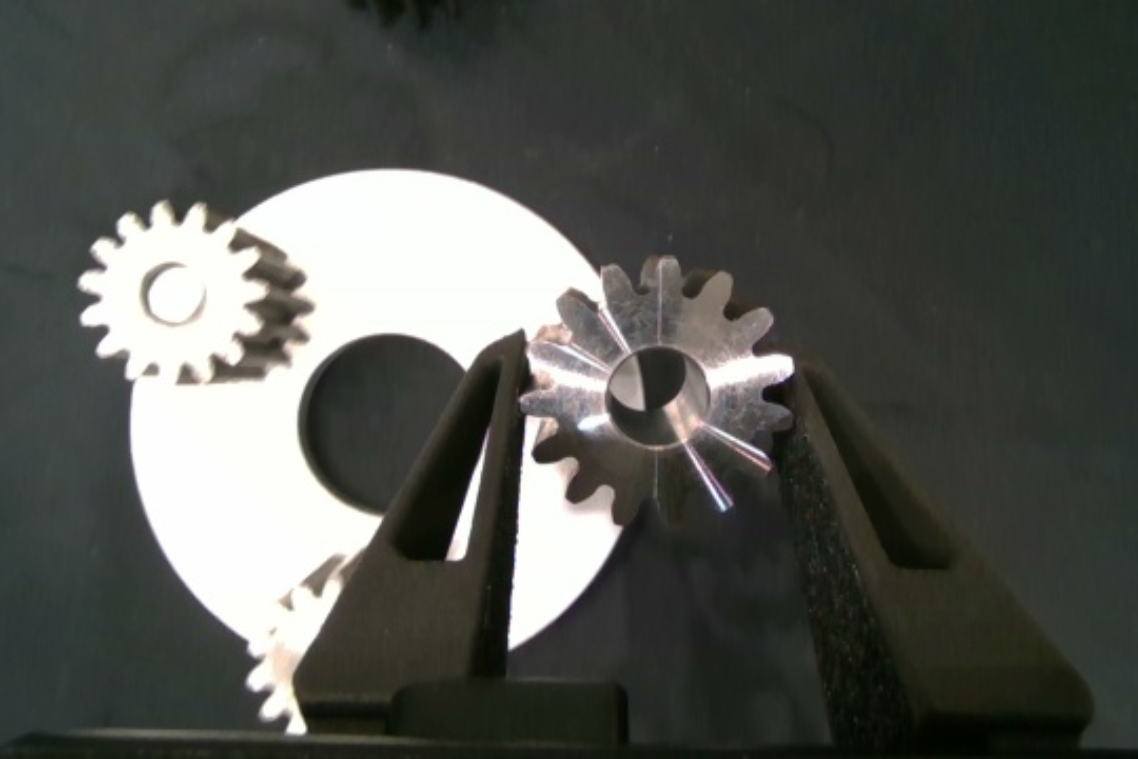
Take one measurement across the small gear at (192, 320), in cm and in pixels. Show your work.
True span: about 4.0 cm
Edges: (189, 383), (200, 206)
Apparent span = sqrt((200 - 189)^2 + (383 - 206)^2) = 177 px
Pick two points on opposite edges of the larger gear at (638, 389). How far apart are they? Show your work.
True span: about 4.1 cm
Edges: (524, 404), (791, 371)
Apparent span = sqrt((791 - 524)^2 + (404 - 371)^2) = 269 px
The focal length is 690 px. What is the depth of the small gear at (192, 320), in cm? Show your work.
Depth = focal length * true span / apparent span = 690 * 4.0 / 177 = 15.6 cm
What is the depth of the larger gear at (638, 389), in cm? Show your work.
Depth = focal length * true span / apparent span = 690 * 4.1 / 269 = 10.5 cm
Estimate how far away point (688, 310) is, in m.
0.103
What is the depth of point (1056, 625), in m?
0.203
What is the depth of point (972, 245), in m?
0.200
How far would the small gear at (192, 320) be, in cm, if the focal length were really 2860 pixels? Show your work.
Depth = focal length * true span / apparent span = 2860 * 4.0 / 177 = 64.6 cm
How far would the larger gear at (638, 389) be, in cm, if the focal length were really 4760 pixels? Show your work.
Depth = focal length * true span / apparent span = 4760 * 4.1 / 269 = 72.6 cm
